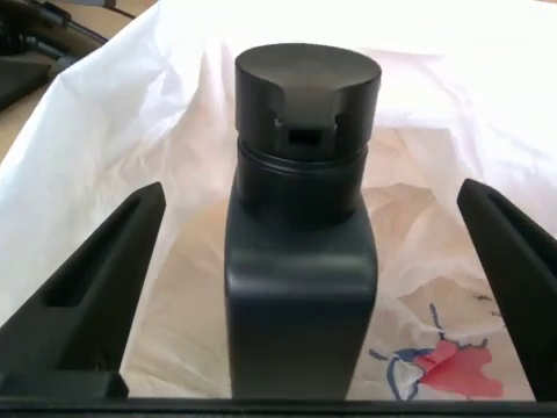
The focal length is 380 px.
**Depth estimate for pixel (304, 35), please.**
15.1 centimetres.

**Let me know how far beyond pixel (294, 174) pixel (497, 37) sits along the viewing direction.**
4.4 centimetres.

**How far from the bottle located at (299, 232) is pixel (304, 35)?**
9.0 centimetres.

